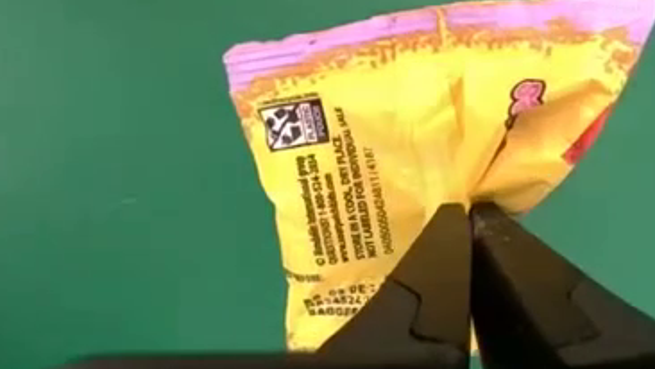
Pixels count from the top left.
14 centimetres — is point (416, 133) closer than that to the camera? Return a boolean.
True
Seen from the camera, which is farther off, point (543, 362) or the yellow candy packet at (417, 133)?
The yellow candy packet at (417, 133)
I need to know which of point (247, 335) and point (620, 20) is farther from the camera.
Point (247, 335)
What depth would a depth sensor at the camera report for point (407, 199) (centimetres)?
~10.6 centimetres
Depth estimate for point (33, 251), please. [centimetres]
~21.3 centimetres
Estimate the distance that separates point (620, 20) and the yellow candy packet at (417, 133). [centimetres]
~4.0 centimetres
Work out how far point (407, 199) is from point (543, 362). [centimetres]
~4.8 centimetres
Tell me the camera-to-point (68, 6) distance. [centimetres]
~20.4 centimetres
